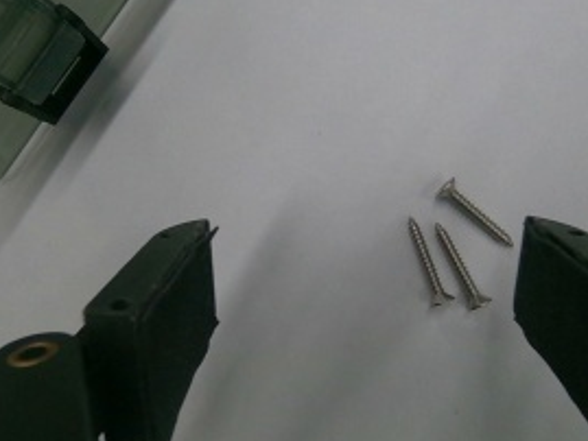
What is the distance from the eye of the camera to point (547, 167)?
0.414ft

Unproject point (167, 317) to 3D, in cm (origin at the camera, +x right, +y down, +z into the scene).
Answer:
(-2.0, 1.5, 7.6)

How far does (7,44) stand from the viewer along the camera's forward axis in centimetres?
10.9

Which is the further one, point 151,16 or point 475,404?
point 151,16

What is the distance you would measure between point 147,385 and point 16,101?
85 millimetres

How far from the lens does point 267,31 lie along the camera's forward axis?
138mm

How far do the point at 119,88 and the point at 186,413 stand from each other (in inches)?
3.71

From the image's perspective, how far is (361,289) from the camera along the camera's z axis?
12.8 cm

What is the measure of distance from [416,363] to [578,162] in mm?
70

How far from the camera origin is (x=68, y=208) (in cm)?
13.9

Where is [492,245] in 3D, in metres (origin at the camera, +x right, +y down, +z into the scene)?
(0.054, 0.007, 0.126)

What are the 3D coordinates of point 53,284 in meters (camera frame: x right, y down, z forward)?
(-0.068, 0.018, 0.137)

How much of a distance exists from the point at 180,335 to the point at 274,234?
5.5 cm

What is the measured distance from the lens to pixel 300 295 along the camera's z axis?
130 mm

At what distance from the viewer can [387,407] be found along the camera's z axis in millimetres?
124

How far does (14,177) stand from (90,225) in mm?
28

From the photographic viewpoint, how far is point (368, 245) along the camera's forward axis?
0.129 meters

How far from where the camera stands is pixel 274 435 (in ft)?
0.416

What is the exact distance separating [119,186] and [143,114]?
0.022 m
